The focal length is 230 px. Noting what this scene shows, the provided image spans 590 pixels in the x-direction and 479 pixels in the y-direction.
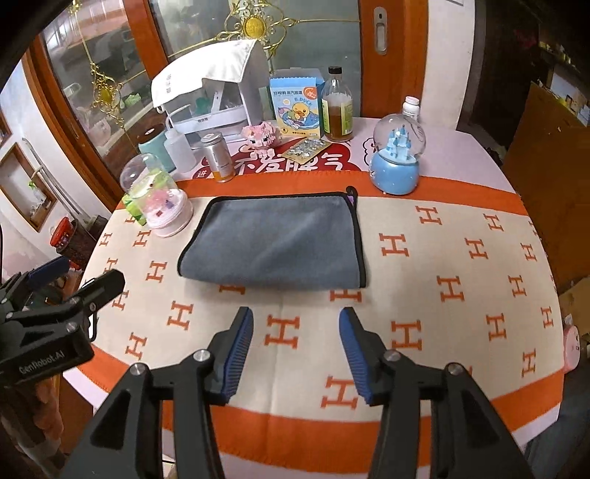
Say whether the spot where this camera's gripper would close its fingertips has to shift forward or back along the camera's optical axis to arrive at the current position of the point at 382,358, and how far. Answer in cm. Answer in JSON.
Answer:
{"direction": "back", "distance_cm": 5.1}

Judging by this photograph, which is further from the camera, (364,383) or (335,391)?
(335,391)

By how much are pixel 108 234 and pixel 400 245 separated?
28.07 inches

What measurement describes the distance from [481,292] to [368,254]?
0.710ft

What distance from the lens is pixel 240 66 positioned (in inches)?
14.87

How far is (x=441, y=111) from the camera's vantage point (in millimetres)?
519

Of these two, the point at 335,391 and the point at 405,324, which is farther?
the point at 405,324

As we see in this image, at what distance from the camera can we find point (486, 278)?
0.289 meters

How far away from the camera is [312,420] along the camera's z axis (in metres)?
0.231

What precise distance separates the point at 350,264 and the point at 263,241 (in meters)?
0.146

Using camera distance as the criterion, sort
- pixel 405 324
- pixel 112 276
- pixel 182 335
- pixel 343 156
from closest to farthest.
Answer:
pixel 112 276 → pixel 405 324 → pixel 182 335 → pixel 343 156

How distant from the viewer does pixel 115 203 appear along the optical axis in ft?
3.469

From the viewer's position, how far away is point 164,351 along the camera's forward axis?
0.297m

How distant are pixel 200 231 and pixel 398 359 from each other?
0.396 meters

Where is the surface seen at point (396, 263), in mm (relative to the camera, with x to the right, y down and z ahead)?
(158, 16, 332)

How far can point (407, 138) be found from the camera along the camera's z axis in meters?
0.322

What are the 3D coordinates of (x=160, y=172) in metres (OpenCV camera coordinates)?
(-0.252, -0.150, 0.347)

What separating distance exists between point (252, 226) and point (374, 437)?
385mm

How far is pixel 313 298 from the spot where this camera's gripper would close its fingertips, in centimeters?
19.5

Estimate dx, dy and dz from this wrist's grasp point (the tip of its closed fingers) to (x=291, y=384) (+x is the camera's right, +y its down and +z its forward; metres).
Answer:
(-0.007, 0.136, 0.131)

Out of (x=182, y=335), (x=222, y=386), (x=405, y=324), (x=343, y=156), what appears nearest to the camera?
(x=222, y=386)

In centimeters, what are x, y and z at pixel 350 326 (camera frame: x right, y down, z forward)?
(2.7, 3.6, 10.4)

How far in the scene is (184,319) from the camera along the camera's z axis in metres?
0.324

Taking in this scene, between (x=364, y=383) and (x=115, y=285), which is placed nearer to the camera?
(x=364, y=383)

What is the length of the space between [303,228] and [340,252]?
0.247ft

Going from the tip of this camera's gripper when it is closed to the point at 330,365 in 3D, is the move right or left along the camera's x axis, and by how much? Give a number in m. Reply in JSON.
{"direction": "right", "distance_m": 0.045}

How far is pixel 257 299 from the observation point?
1.082ft
